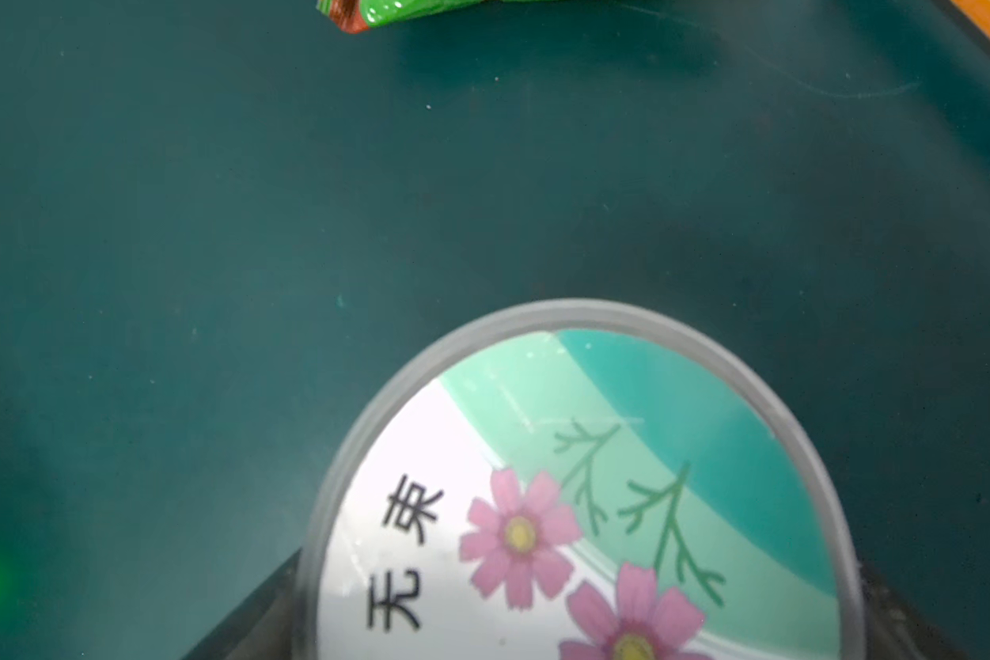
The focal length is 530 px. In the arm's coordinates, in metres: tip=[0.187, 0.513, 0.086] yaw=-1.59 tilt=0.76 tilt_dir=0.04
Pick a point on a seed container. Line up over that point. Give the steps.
Seed container: at (576, 512)
Spot straight below the gripper: (567, 579)
Error right in the image ≈ 0.003 m
Error up in the image ≈ 0.013 m
Image right, in the arm's axes = (cos(yaw), sin(yaw)) = (cos(-1.59), sin(-1.59)) = (-0.019, -1.000)
Image up, in the arm's axes = (-sin(yaw), cos(yaw)) = (1.000, -0.019)
Move = error right * image right + error up * image up = 0.003 * (-0.019, -1.000) + 0.013 * (1.000, -0.019) = (0.013, -0.003) m
Target = tip + move = (0.187, 0.513) + (0.013, -0.003) = (0.200, 0.510) m
Distance to move = sqrt(0.013^2 + (-0.003)^2) = 0.013 m
Lined up before moving (within 0.02 m)? 0.013 < 0.02, so yes
